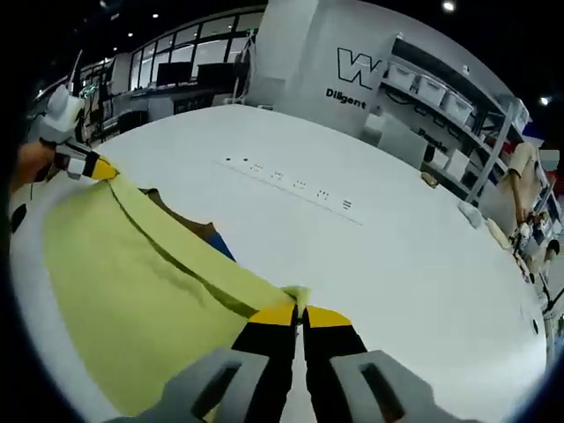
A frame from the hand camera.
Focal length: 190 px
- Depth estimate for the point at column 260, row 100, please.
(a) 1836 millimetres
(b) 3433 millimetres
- (a)
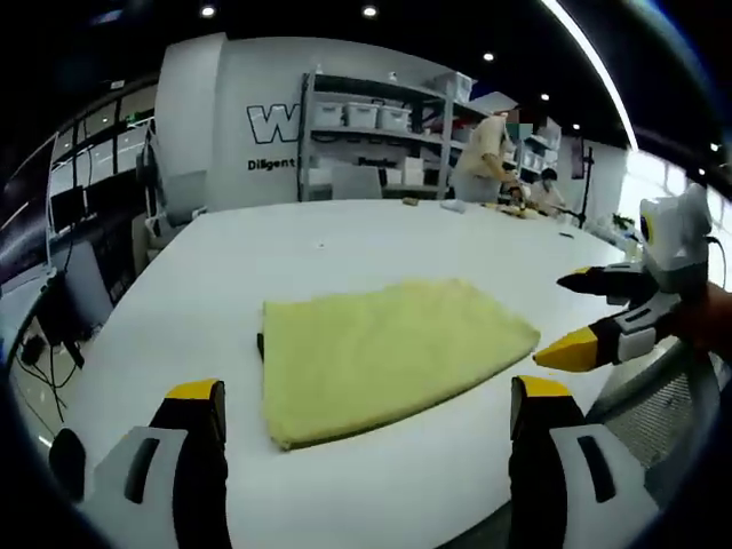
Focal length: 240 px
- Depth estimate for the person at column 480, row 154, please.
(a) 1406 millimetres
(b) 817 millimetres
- (a)
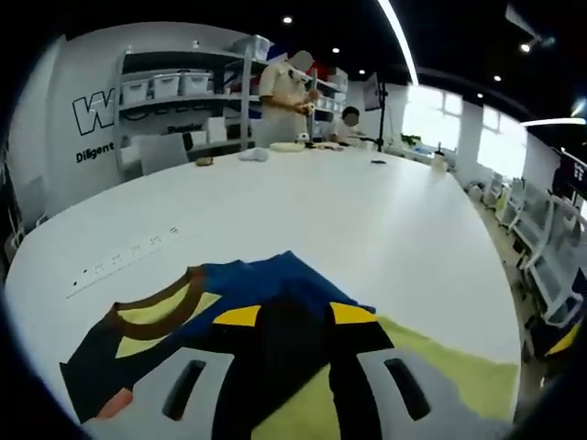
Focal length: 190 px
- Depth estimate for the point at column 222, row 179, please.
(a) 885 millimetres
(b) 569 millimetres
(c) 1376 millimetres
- (b)
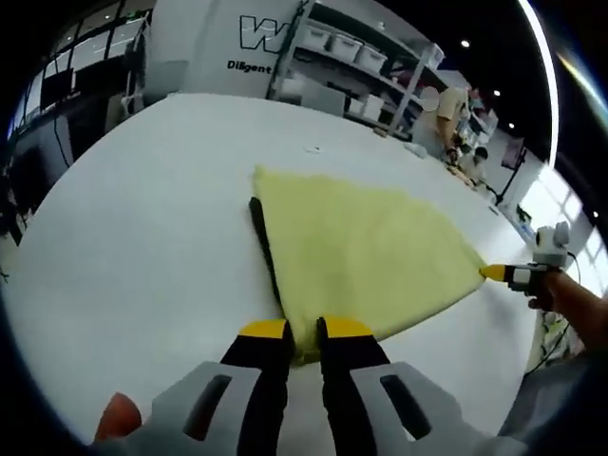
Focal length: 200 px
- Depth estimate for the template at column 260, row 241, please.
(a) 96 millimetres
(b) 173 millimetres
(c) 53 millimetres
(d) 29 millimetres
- (b)
